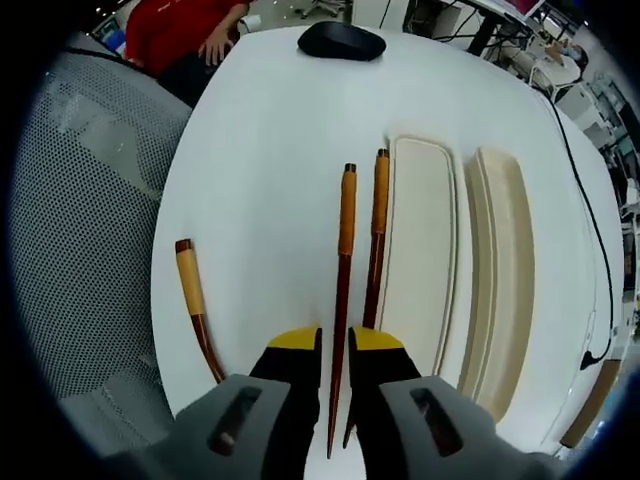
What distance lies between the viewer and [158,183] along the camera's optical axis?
148mm

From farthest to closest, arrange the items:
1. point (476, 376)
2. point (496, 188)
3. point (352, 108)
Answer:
point (352, 108) → point (496, 188) → point (476, 376)

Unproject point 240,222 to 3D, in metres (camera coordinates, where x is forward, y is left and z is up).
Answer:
(0.137, 0.062, 0.008)

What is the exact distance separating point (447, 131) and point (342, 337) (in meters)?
0.19

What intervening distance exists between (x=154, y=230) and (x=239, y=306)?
12.1 cm

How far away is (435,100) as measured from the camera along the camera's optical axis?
6.41 inches

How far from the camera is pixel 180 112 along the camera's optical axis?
15.3 cm

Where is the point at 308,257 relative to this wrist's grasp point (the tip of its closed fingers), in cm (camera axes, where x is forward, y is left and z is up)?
(0.5, 2.5, 4.0)

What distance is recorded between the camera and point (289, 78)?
0.550 ft

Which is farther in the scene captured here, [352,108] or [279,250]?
[352,108]

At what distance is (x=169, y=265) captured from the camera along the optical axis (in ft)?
0.43

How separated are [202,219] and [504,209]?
231mm

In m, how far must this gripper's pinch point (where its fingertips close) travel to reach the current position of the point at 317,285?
0.03

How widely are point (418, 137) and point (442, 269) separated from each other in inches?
4.18

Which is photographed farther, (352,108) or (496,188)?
(352,108)

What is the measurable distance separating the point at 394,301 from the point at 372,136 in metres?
0.12

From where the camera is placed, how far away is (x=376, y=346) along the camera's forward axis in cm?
8.6

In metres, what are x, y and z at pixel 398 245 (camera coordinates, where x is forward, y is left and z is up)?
(0.133, -0.044, -0.008)

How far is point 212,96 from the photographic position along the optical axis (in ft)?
0.54

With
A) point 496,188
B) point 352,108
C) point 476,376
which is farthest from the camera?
point 352,108

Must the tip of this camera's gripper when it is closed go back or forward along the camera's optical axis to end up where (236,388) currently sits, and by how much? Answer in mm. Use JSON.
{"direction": "back", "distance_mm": 73}

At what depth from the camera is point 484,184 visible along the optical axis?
12.9cm

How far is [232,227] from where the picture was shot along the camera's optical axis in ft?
0.45

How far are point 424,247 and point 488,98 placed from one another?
0.762 feet

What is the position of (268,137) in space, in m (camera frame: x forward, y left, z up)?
(0.151, 0.050, 0.076)

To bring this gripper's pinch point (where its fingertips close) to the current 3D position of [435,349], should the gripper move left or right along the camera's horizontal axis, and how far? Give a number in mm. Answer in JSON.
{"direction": "right", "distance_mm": 61}

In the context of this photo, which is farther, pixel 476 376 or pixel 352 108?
pixel 352 108
